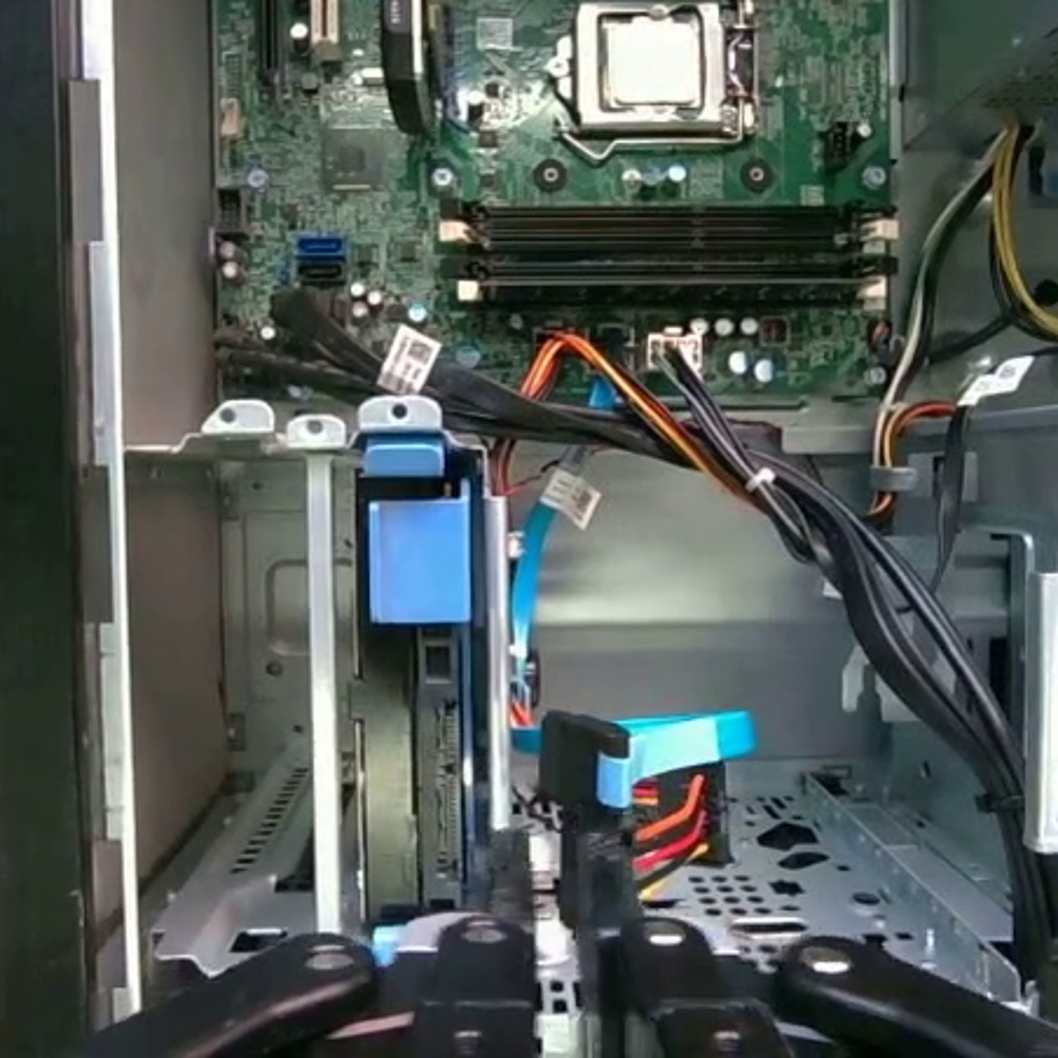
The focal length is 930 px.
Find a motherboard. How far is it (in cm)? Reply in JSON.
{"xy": [497, 139], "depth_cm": 33.0}
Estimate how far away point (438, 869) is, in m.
0.20
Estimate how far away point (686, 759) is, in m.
0.17
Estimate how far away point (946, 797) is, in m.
0.31
